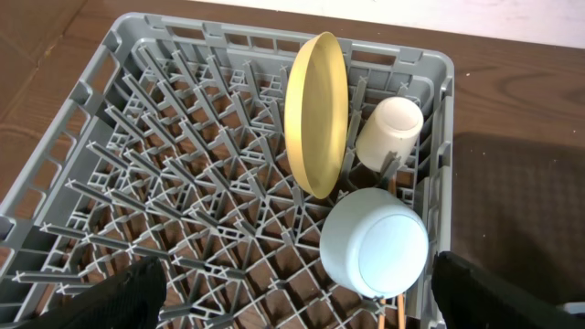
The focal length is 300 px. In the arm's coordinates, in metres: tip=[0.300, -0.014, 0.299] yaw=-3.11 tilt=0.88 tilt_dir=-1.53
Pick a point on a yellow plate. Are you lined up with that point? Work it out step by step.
Yellow plate: pixel (315, 106)
Going straight down, the gripper lands at: (297, 289)
Offset right in the image ≈ 0.023 m
Offset up in the image ≈ 0.210 m
Image right, in the arm's axes = (cos(yaw), sin(yaw)) = (cos(-3.11), sin(-3.11)) = (-1.000, -0.032)
Image up, in the arm's axes = (-sin(yaw), cos(yaw)) = (0.032, -1.000)
Move = offset right * image right + offset up * image up = 0.023 * (-1.000, -0.032) + 0.210 * (0.032, -1.000) = (-0.016, -0.211) m
New position = tip + move = (0.300, -0.014) + (-0.016, -0.211) = (0.284, -0.225) m
Length of the move = sqrt((-0.016)^2 + (-0.211)^2) = 0.212 m
Lined up (within 0.02 m)? 0.212 >= 0.02, so no
